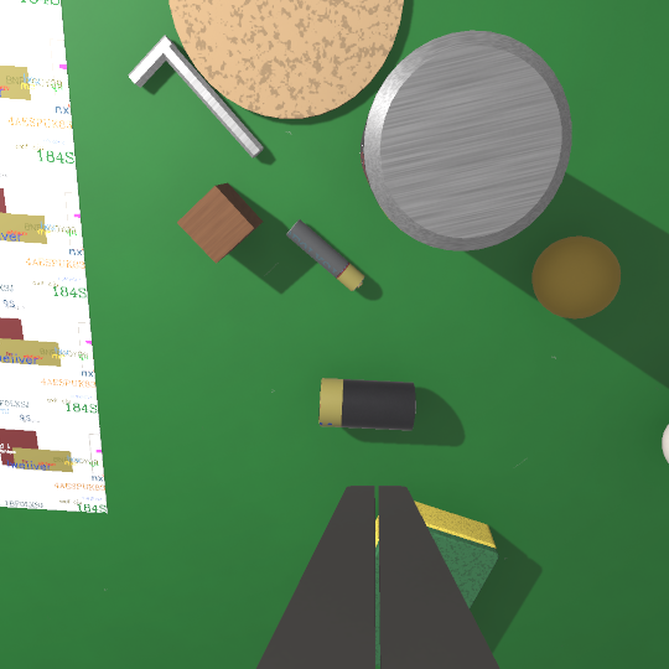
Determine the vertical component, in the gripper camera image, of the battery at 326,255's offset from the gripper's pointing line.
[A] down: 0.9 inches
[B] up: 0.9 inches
[B] up: 0.9 inches

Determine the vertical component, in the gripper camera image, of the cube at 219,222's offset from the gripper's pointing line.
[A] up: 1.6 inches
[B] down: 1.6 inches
[A] up: 1.6 inches

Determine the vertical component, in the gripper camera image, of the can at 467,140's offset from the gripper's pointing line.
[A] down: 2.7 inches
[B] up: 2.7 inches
[B] up: 2.7 inches

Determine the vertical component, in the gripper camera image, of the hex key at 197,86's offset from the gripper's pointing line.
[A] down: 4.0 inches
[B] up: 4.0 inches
[B] up: 4.0 inches

